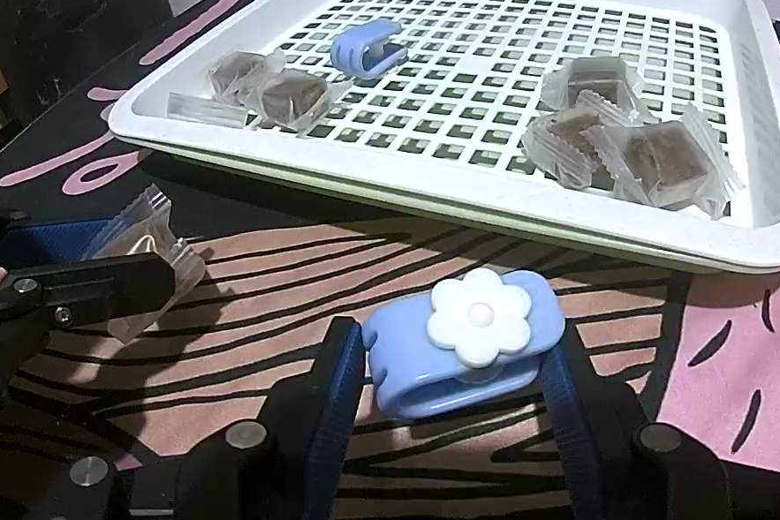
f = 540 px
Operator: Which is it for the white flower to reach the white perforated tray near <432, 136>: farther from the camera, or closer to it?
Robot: farther
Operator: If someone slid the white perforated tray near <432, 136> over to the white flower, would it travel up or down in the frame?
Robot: down
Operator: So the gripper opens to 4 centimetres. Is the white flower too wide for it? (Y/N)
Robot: N
